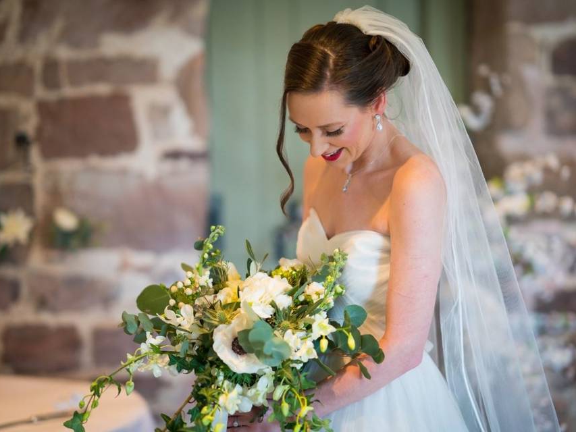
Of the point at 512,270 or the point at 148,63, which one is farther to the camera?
the point at 148,63

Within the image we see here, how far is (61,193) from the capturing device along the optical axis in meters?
3.00

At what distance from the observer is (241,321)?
4.25 feet

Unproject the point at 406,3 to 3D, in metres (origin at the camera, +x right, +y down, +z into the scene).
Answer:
(0.58, -1.03, 3.27)

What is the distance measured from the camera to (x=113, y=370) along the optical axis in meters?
2.98

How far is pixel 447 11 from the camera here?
3.23 metres

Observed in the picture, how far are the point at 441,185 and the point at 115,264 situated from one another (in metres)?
1.89

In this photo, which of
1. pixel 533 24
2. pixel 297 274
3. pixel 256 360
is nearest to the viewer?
pixel 256 360

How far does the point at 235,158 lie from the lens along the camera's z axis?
130 inches

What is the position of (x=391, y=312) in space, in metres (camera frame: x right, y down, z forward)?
(0.22, 0.21, 1.44)

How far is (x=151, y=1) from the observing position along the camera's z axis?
2.94 metres

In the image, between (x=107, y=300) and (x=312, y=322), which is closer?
(x=312, y=322)

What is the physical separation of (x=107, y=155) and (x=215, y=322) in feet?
6.03

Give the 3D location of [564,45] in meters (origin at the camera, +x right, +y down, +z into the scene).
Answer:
(1.19, -0.73, 2.88)

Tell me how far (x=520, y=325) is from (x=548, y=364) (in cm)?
135

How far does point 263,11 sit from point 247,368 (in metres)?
2.35

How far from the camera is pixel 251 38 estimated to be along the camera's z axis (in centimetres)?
325

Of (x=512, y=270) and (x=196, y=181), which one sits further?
(x=196, y=181)

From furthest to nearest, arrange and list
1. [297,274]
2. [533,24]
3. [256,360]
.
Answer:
[533,24] > [297,274] > [256,360]

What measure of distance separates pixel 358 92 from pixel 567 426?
81.3 inches

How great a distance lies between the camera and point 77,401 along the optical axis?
1.98 meters

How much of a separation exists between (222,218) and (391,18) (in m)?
1.84

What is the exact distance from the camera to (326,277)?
4.70 ft
